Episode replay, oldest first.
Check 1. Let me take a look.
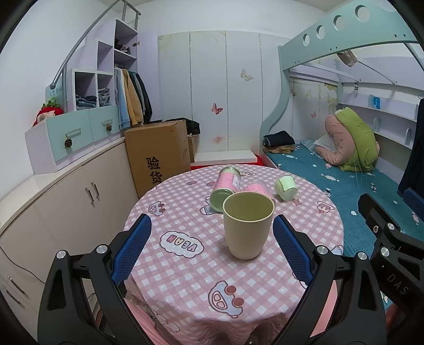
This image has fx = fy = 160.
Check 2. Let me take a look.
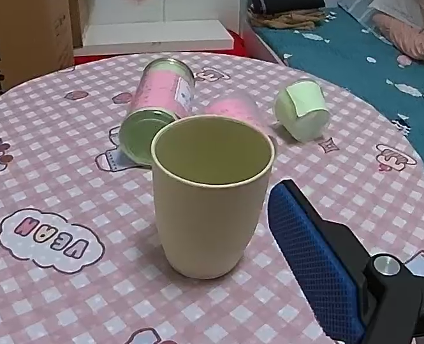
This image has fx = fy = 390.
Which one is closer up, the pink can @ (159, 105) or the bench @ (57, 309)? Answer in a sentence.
Of the pink can @ (159, 105) and the bench @ (57, 309), the camera is closer to the bench.
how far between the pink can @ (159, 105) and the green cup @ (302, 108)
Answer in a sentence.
The distance of the pink can @ (159, 105) from the green cup @ (302, 108) is about 0.16 metres.
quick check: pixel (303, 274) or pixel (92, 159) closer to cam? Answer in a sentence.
In the depth comparison of pixel (303, 274) and pixel (92, 159), the closer one is pixel (303, 274).
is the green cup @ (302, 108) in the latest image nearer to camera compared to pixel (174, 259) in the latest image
No.
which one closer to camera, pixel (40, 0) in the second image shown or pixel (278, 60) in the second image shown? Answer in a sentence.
The nearer to the camera, of pixel (40, 0) in the second image shown and pixel (278, 60) in the second image shown, is pixel (40, 0) in the second image shown.
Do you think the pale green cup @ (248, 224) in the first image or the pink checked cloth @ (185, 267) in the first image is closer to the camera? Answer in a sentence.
Of the pale green cup @ (248, 224) in the first image and the pink checked cloth @ (185, 267) in the first image, the one in front from the camera's view is the pale green cup.
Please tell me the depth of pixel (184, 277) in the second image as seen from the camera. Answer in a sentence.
In camera coordinates, pixel (184, 277) in the second image has a depth of 0.29 metres.
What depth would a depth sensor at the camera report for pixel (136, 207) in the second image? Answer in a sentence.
The image puts pixel (136, 207) in the second image at a depth of 0.35 metres.
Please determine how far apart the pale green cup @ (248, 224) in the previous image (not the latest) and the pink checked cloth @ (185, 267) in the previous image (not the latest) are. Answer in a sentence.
Going straight from the pale green cup @ (248, 224) in the previous image (not the latest) to the pink checked cloth @ (185, 267) in the previous image (not the latest) covers 0.14 metres.
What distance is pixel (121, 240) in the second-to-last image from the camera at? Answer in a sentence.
The z-distance from the camera to pixel (121, 240) in the second-to-last image is 0.08 metres.
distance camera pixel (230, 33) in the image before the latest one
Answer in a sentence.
Measured from the camera, pixel (230, 33) in the image before the latest one is 1.33 metres away.
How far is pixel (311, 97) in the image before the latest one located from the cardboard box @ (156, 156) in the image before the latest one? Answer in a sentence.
The straight-line distance between pixel (311, 97) in the image before the latest one and the cardboard box @ (156, 156) in the image before the latest one is 1.87 metres.
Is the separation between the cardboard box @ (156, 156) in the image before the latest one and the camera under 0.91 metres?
No.
